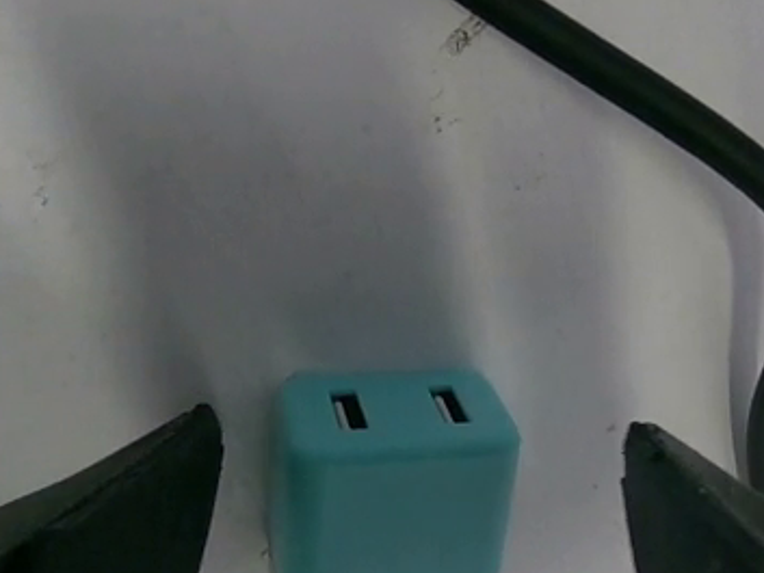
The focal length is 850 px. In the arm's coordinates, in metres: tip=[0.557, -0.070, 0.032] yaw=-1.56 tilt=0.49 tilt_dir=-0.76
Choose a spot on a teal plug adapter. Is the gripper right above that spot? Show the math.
Teal plug adapter: pixel (397, 502)
Where the gripper would land: (419, 434)
Offset right in the picture ≈ -0.007 m
Offset up in the picture ≈ -0.003 m
Picture right, in the arm's axes = (cos(yaw), sin(yaw)) = (cos(-1.56), sin(-1.56)) = (0.011, -1.000)
Picture up, in the arm's axes = (-sin(yaw), cos(yaw)) = (1.000, 0.011)
Move = offset right × picture right + offset up × picture up = -0.007 × (0.011, -1.000) + (-0.003) × (1.000, 0.011) = (-0.003, 0.007) m
Target = tip + move = (0.557, -0.070) + (-0.003, 0.007) = (0.554, -0.063) m
Length of the move = √((-0.003)² + 0.007²) = 0.008 m
Lined up (within 0.02 m)? 0.008 < 0.02, so yes
